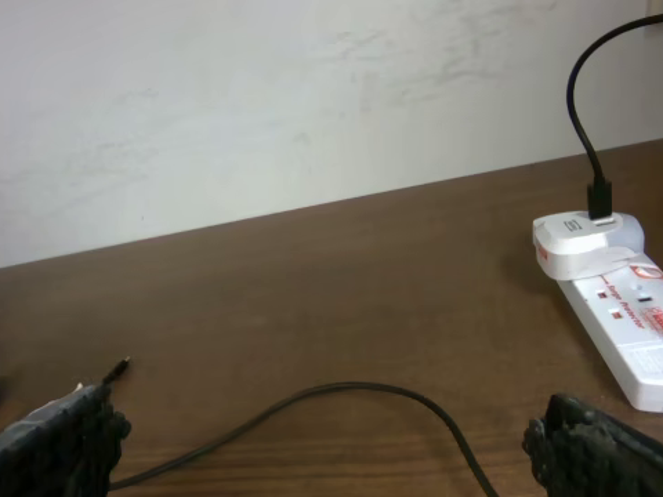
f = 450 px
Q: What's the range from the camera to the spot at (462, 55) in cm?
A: 53.3 cm
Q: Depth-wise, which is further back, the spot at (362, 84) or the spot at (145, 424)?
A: The spot at (362, 84)
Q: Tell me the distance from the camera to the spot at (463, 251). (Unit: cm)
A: 44.9 cm
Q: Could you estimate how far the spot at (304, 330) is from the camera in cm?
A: 40.0 cm
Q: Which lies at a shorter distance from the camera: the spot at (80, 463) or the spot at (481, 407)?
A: The spot at (80, 463)
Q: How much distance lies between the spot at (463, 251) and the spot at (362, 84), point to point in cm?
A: 25.1 cm
